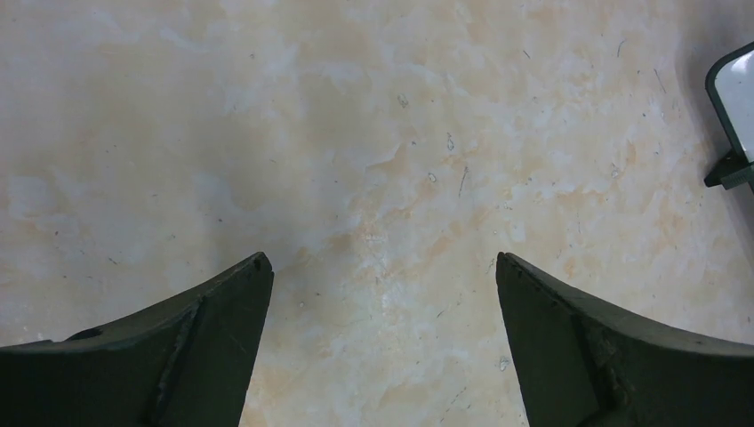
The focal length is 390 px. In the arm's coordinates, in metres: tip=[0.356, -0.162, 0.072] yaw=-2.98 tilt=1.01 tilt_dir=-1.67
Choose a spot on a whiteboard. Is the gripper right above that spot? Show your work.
Whiteboard: pixel (736, 89)
Going straight down, the gripper lands at: (340, 258)
Gap right in the picture ≈ 0.331 m
Gap up in the picture ≈ 0.140 m
Picture right, in the arm's axes = (cos(yaw), sin(yaw)) = (cos(-2.98), sin(-2.98)) = (-0.987, -0.161)
Picture up, in the arm's axes = (-sin(yaw), cos(yaw)) = (0.161, -0.987)
Move = gap right × picture right + gap up × picture up = 0.331 × (-0.987, -0.161) + 0.140 × (0.161, -0.987) = (-0.304, -0.191) m
New position = tip + move = (0.356, -0.162) + (-0.304, -0.191) = (0.052, -0.353) m
Distance to move = √((-0.304)² + (-0.191)²) = 0.359 m
Lined up (within 0.02 m)? 0.359 ≥ 0.02, so no
